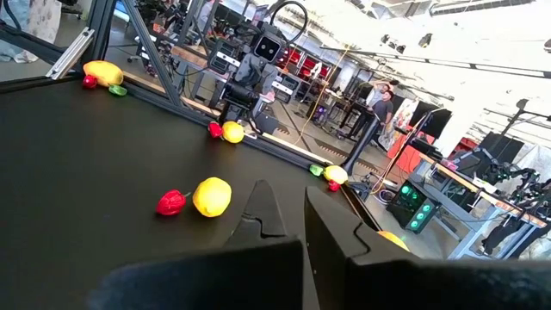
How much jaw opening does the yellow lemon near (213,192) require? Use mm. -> 48
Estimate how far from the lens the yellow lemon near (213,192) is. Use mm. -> 384
